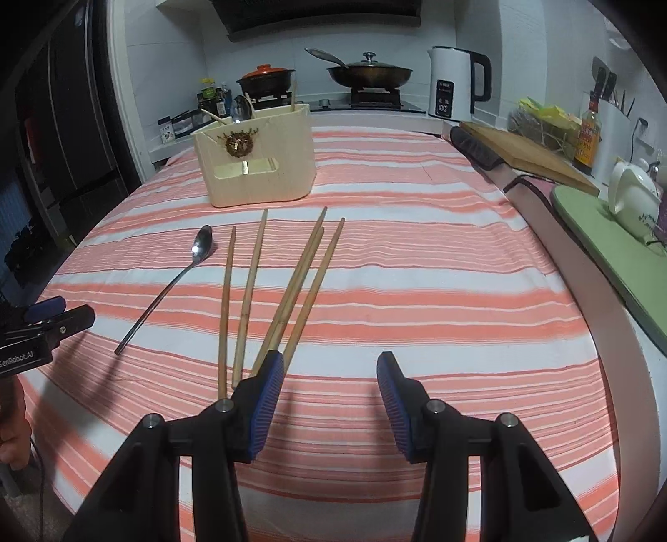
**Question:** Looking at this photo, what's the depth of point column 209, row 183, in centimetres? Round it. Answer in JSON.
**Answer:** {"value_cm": 32}

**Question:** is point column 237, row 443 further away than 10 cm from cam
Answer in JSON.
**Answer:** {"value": false}

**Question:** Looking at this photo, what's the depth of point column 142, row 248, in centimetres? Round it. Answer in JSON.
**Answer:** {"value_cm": 30}

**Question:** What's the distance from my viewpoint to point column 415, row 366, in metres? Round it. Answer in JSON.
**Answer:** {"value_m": 0.16}

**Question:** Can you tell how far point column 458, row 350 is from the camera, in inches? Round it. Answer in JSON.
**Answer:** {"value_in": 6}

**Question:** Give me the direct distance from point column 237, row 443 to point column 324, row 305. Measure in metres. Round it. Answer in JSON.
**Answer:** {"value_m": 0.15}

